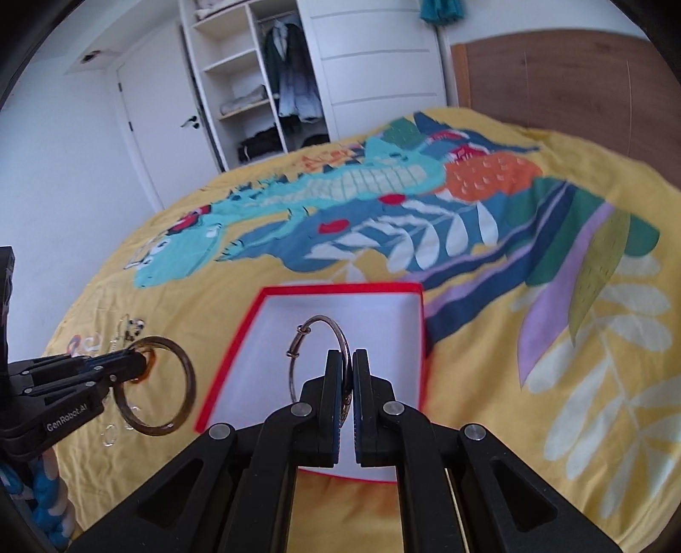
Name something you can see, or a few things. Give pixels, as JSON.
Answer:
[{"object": "thin wire bangle", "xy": [341, 336]}]

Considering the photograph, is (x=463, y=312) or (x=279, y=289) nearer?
(x=463, y=312)

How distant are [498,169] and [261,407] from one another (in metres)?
0.554

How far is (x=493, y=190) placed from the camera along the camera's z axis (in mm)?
400

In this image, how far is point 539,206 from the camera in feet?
1.019

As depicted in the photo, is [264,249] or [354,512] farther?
[264,249]

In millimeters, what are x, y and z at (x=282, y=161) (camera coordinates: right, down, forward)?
(-279, -559, 1021)

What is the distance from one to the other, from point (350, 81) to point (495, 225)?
4.320 feet

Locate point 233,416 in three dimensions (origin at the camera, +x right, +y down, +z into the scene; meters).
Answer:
(-0.125, 0.139, 0.246)

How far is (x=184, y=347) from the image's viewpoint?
337 mm

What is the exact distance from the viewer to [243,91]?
4.752ft

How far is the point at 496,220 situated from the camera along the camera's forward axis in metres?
0.369

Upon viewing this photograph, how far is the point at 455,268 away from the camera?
32.5 cm

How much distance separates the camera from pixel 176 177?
1.792m

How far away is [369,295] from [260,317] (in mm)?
144

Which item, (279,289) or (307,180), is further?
(307,180)

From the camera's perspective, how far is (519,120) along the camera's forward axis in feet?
2.244

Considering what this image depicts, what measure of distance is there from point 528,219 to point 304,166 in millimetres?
793
